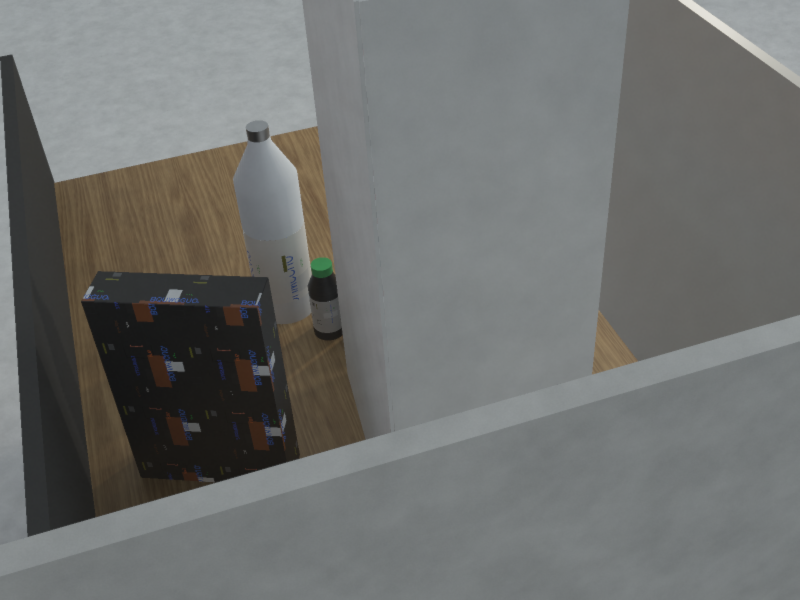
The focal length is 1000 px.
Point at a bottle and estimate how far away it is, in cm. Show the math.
Position in the image: (274, 223)
Edge pixels: (242, 227), (302, 216)
Apparent span = √((302 − 242)² + (227 − 216)²) = 61 px
Real span ≈ 8.4 cm
Distance = focal length × real span / apparent span = 1000 × 8.4 / 61 = 137.7 cm
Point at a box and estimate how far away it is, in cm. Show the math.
Position in the image: (194, 372)
Edge pixels: (109, 385), (281, 354)
Apparent span = √((281 − 109)² + (385 − 354)²) = 175 px
Real span ≈ 20.6 cm
Distance = focal length × real span / apparent span = 1000 × 20.6 / 175 = 117.7 cm
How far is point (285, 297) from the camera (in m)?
1.448
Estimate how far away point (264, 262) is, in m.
1.408
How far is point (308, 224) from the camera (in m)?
1.671
